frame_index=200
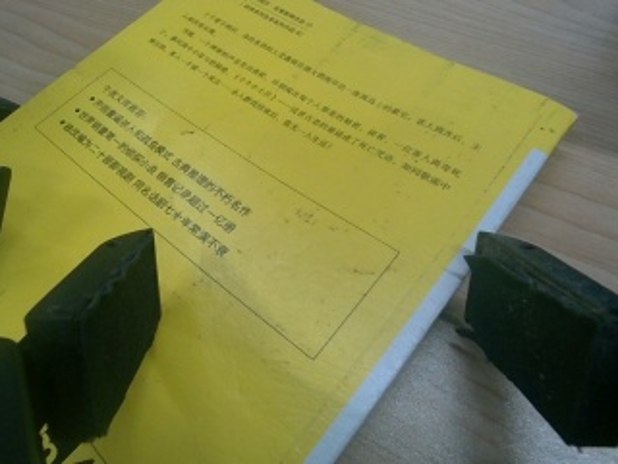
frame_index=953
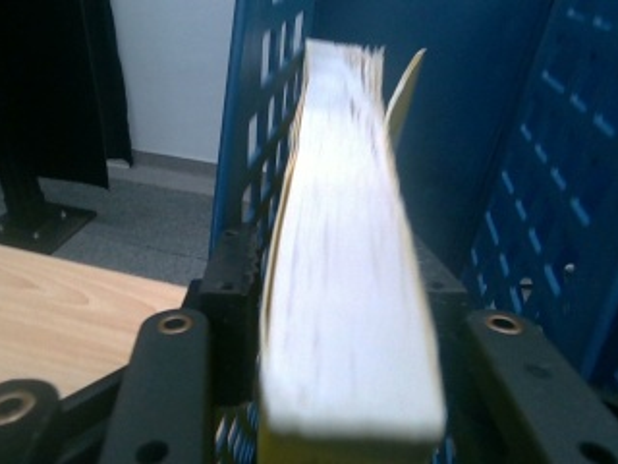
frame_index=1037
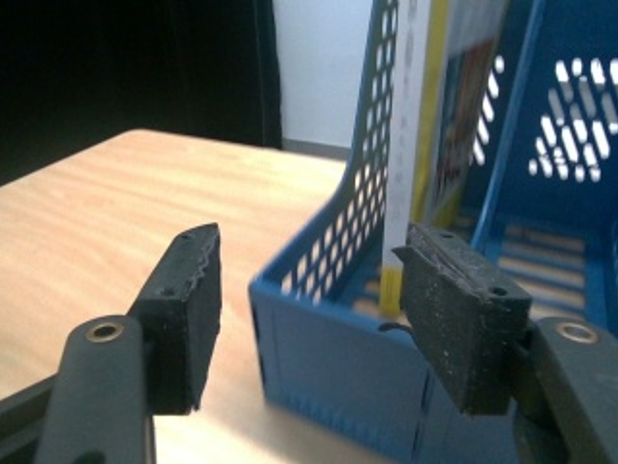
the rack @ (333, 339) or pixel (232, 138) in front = rack @ (333, 339)
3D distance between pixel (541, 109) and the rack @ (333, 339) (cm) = 26.1
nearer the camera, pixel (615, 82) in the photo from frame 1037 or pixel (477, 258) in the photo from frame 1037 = pixel (477, 258) in the photo from frame 1037
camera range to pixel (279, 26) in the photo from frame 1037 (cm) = 184.2
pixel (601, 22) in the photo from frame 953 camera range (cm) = 11.5
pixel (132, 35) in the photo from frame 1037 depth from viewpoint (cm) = 144.9
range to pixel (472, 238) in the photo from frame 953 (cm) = 19.1
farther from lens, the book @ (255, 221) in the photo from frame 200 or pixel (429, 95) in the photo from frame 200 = pixel (429, 95) in the photo from frame 200
